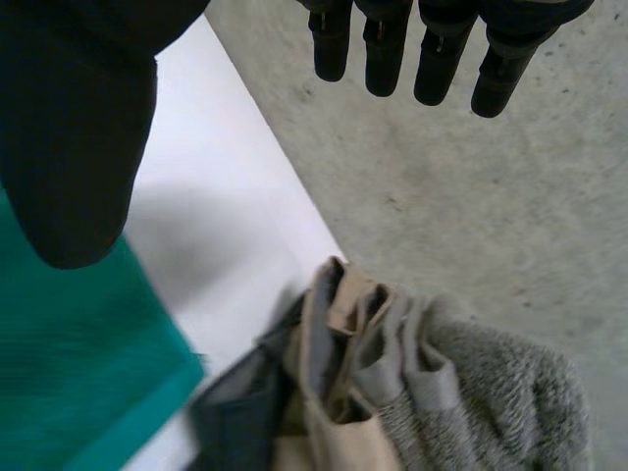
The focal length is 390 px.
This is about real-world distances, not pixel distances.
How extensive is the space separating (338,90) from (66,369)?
492 millimetres

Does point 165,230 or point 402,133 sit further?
point 402,133

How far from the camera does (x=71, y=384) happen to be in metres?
0.168

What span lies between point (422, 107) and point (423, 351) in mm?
403

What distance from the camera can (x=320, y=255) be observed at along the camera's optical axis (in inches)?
20.40

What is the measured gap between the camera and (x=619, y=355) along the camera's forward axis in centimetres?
55.2

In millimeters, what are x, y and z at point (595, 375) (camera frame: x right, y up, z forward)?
(422, -212, 567)

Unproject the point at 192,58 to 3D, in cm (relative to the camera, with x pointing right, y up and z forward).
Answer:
(-13.9, 20.5, 45.4)

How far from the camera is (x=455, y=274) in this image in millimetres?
582

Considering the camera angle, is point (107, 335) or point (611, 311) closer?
point (107, 335)

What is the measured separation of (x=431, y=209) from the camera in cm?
56.7

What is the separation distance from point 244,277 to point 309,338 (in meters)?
0.105

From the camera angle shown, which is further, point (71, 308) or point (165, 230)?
point (165, 230)

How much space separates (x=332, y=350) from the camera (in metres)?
0.261

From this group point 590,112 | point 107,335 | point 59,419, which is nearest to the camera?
point 59,419

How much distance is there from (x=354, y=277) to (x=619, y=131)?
42.6cm

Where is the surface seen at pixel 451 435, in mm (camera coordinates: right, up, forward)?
(64, -92, 174)

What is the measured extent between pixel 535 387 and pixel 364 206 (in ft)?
1.428

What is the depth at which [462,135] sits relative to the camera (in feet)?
1.742

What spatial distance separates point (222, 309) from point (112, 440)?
120mm

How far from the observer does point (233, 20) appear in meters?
0.568

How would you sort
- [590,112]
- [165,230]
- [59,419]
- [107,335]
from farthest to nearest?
[590,112] > [165,230] > [107,335] > [59,419]

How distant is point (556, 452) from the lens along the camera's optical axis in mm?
162
